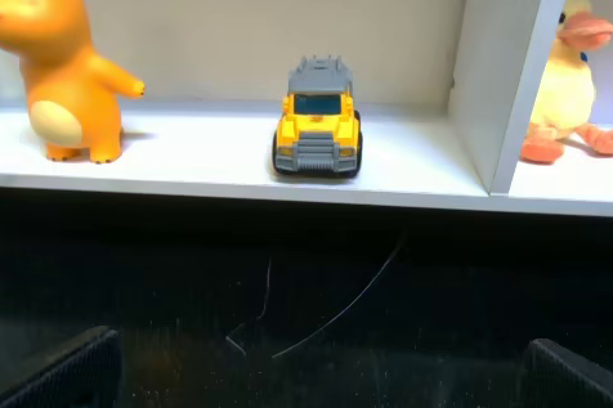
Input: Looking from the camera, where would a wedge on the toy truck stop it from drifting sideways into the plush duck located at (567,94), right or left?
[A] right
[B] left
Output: [A]
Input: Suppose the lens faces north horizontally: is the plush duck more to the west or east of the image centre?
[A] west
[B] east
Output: [B]
